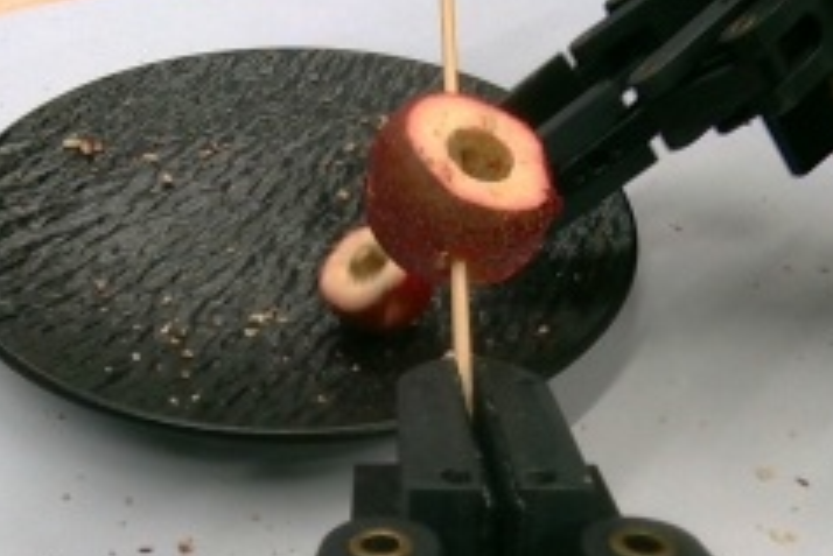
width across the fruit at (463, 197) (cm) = 2.4
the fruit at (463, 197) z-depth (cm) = 9.4
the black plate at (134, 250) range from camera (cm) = 22.9
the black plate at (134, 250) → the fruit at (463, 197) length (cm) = 16.1
